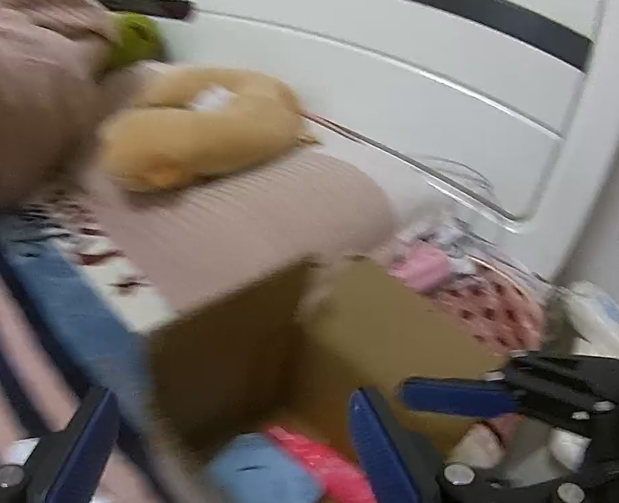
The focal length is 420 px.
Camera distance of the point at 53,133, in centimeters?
50 centimeters
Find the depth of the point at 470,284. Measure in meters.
0.56 meters
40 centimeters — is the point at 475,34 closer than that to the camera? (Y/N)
N
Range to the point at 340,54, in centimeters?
69 centimeters
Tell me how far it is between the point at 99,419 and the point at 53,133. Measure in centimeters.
55 centimeters
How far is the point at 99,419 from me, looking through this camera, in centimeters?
9 centimeters
